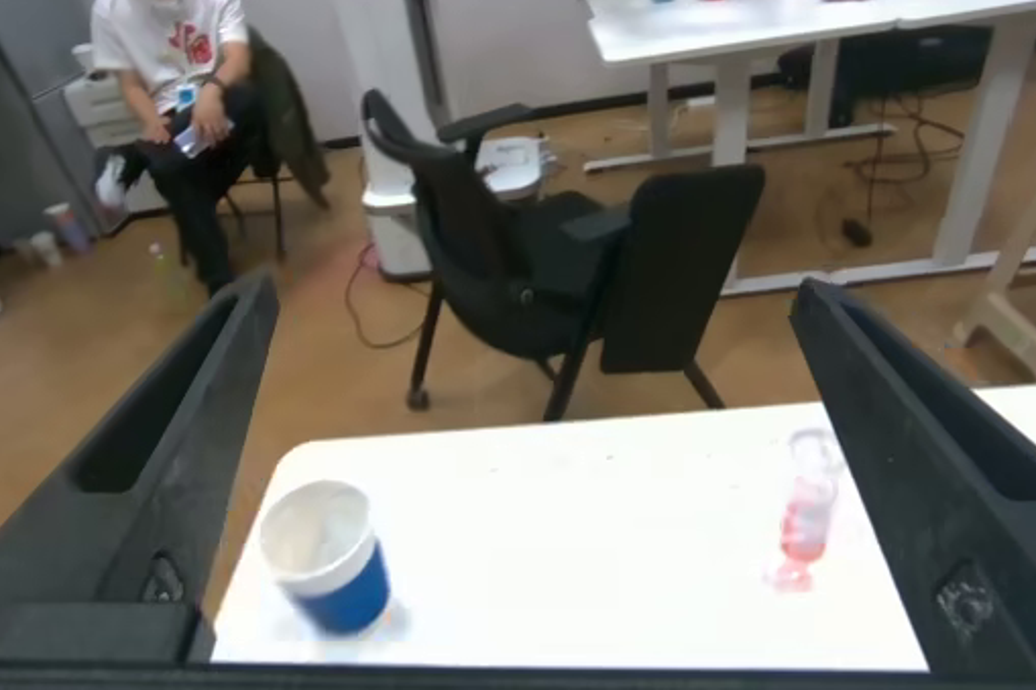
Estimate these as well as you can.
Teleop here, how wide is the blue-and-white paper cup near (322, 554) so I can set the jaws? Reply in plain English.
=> The blue-and-white paper cup near (322, 554) is roughly 6.4 centimeters across.
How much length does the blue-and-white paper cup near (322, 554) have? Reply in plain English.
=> Tip to tip, the blue-and-white paper cup near (322, 554) measures about 9.8 centimeters.
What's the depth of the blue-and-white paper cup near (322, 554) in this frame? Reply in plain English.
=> The blue-and-white paper cup near (322, 554) is at a depth of 42.6 centimeters.
